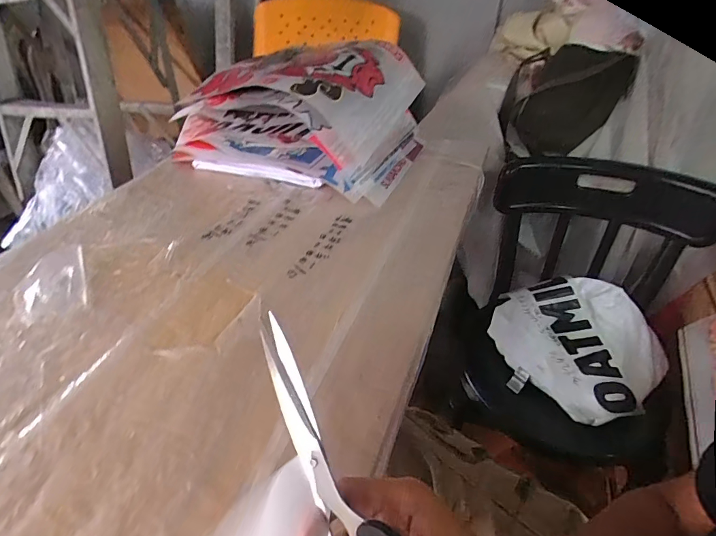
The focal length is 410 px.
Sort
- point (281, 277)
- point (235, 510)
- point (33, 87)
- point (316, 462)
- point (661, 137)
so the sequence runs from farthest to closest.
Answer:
point (33, 87) > point (661, 137) > point (281, 277) > point (235, 510) > point (316, 462)

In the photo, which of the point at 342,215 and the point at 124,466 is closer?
the point at 124,466

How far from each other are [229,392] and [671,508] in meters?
0.384

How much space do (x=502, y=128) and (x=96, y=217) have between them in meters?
0.813

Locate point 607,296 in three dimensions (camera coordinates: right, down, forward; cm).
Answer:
(52.6, 6.0, 85.7)

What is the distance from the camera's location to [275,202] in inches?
24.85

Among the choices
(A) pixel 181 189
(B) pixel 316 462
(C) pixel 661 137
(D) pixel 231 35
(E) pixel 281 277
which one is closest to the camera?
(B) pixel 316 462

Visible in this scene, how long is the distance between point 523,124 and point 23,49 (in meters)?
1.862

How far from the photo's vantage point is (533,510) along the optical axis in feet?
1.305

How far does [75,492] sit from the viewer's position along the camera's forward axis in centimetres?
30.6

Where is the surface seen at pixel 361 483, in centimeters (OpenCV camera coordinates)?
(0.2, 12.5, 23.4)

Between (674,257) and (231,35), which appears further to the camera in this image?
(231,35)

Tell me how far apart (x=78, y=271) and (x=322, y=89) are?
40.0cm

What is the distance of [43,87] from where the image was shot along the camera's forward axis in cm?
163.3

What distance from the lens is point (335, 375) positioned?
15.03 inches

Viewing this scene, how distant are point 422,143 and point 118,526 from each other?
2.384 feet

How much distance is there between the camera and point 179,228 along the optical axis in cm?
58.3

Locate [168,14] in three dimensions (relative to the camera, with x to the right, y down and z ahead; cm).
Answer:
(-60.2, -80.6, 129.1)

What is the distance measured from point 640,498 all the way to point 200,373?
402mm

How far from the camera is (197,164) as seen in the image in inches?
28.75

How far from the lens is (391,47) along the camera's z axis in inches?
28.92

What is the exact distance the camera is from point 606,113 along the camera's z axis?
3.062ft

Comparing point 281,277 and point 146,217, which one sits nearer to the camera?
point 281,277
